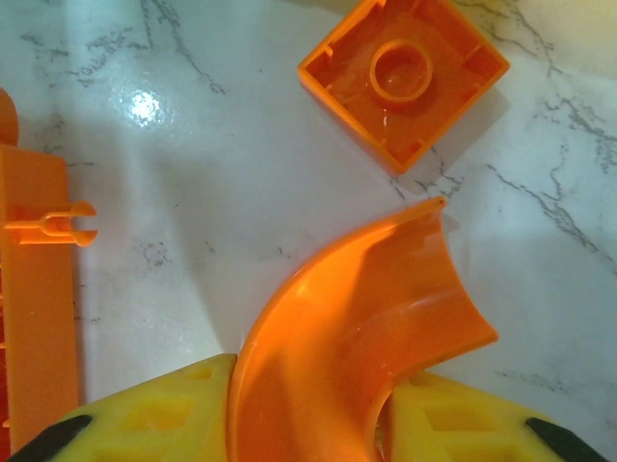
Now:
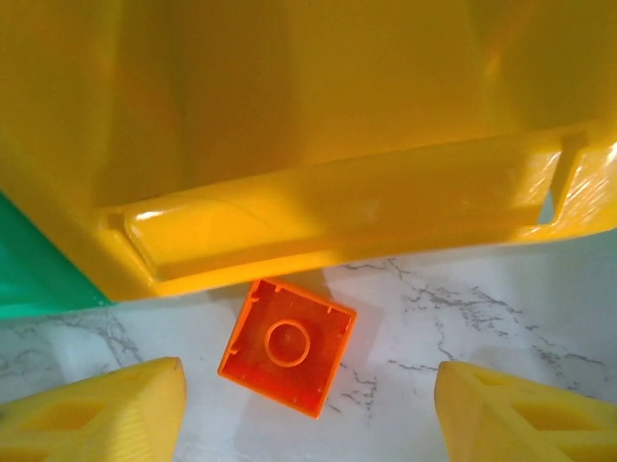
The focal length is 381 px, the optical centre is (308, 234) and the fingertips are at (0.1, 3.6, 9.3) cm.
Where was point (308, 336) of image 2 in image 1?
[431, 73]
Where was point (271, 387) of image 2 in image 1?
[357, 115]
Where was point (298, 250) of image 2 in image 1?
out of view
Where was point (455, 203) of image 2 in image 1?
out of view
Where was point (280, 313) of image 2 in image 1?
[408, 30]
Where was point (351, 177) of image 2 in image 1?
out of view
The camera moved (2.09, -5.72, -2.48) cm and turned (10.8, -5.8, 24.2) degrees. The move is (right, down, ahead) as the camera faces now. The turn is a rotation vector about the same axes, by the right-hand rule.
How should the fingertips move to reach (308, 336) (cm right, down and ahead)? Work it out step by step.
Same point in image 1: (431, 73)
Lens distortion: small
Without the rotation = (431, 73) rotated by (-10.8, 5.8, -24.2) degrees = (403, 106)
Disparity in y = 106 - 336 = -230 px
Pixels from centre = 106 - 234 = -128 px
Depth = (focal length * move down - pixels from centre * move ahead) / disparity = (381 * (-5.72) - (-128) * (-2.48)) / (-230) = (-2179.32 - 317.44) / (-230) = -2496.76 / (-230) = 10.9 cm
Right of the camera = (x - centre x) * depth / focal length = (308 - 308) * 10.9 / 381 = 0.0 cm
Down from the camera = (y - centre y) * depth / focal length = (336 - 234) * 10.9 / 381 = 2.9 cm
Offset = (right, down, depth) - fingertips = (0.0, 2.9, 10.9) - (0.1, 3.6, 9.3) = (-0.1, -0.7, 1.6) cm
Between the fingers? no
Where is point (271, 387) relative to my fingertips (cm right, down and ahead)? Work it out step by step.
Same point in image 1: (357, 115)
Lens distortion: small
Without the rotation = (357, 115) rotated by (-10.8, 5.8, -24.2) degrees = (356, 170)
Disparity in y = 170 - 387 = -217 px
Pixels from centre = 170 - 234 = -64 px
Depth = (focal length * move down - pixels from centre * move ahead) / disparity = (381 * (-5.72) - (-64) * (-2.48)) / (-217) = (-2179.32 - 158.72) / (-217) = -2338.04 / (-217) = 10.8 cm
Right of the camera = (x - centre x) * depth / focal length = (271 - 308) * 10.8 / 381 = -1.0 cm
Down from the camera = (y - centre y) * depth / focal length = (387 - 234) * 10.8 / 381 = 4.3 cm
Offset = (right, down, depth) - fingertips = (-1.0, 4.3, 10.8) - (0.1, 3.6, 9.3) = (-1.1, 0.7, 1.5) cm
Between the fingers? maybe
